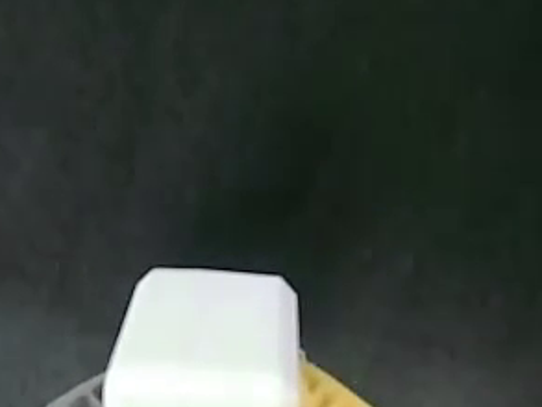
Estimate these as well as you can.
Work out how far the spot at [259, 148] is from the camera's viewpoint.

12.0 cm

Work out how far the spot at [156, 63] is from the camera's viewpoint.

11.6 cm

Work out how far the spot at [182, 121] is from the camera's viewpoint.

11.9 cm

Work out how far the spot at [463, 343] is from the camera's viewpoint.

13.3 cm

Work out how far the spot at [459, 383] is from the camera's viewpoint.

13.5 cm

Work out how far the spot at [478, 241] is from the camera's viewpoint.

12.7 cm

